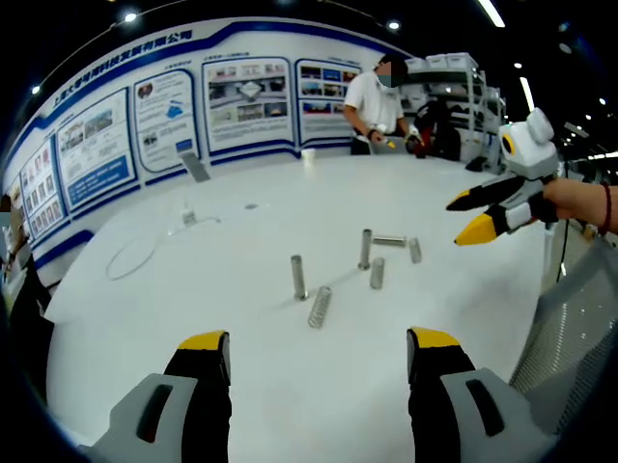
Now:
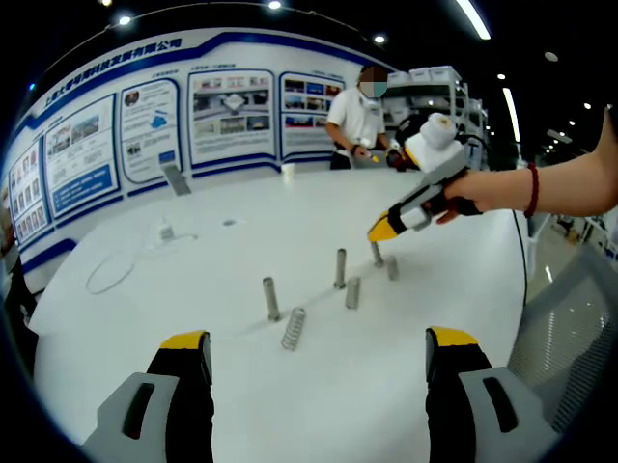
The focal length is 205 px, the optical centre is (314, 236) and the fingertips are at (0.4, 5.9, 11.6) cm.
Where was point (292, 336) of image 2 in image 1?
[318, 314]
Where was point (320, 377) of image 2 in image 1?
[345, 355]
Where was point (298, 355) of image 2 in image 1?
[324, 333]
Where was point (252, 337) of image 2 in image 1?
[278, 314]
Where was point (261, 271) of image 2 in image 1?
[286, 251]
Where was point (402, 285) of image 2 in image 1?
[423, 267]
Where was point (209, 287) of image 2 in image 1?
[233, 269]
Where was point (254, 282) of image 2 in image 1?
[278, 262]
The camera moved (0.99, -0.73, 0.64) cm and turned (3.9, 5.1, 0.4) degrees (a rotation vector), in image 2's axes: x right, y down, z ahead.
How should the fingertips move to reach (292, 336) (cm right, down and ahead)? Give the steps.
Same point in image 1: (318, 314)
Lens distortion: small
Corrected for the turn = (318, 314) rotated by (-3.9, -5.1, -0.4) degrees = (300, 331)
Shift in x = 300 - 292 = 8 px, too small to triangulate
Depth ≈ 19.9 cm
Right of the camera ≈ -2.3 cm
Down from the camera ≈ 10.6 cm
Offset = (right, down, depth) - fingertips = (-2.3, 10.6, 19.9) - (0.4, 5.9, 11.6) = (-2.7, 4.7, 8.3) cm
Between the fingers? no
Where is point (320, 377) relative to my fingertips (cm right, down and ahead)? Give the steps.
Same point in image 1: (345, 355)
Lens distortion: too large to triangulate
Depth ≈ 15.7 cm
Right of the camera ≈ 0.5 cm
Down from the camera ≈ 13.1 cm
Offset = (right, down, depth) - fingertips = (0.5, 13.1, 15.7) - (0.4, 5.9, 11.6) = (0.1, 7.2, 4.1) cm
Between the fingers? no
